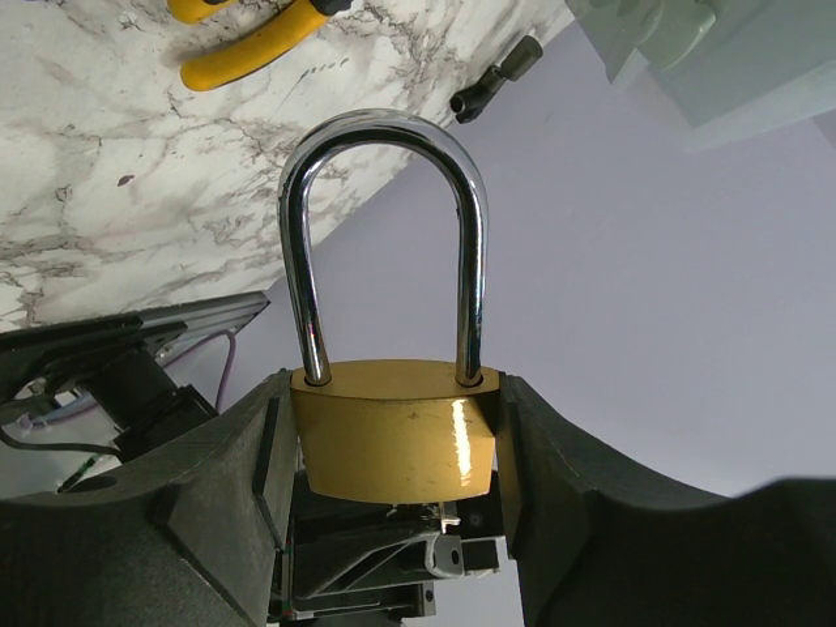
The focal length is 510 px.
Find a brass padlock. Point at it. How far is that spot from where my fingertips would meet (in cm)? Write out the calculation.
Where the fingertips would meet: at (399, 384), depth ≈ 14.9 cm
Brass padlock: at (393, 430), depth ≈ 12.8 cm
Ahead = object depth - fingertip depth = 12.8 - 14.9 = -2.1 cm
Right of the fingertips ≈ 0.0 cm
Down from the fingertips ≈ 0.9 cm
Distance = √(ahead² + right² + down²) = √((-2.1)² + 0.0² + 0.9²) = 2.3 cm
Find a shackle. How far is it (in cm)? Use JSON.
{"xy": [363, 127], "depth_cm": 10.2}
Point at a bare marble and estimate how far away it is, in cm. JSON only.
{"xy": [137, 190], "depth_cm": 29.3}
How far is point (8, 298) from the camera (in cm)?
29.3
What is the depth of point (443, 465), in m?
0.13
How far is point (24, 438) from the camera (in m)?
0.50
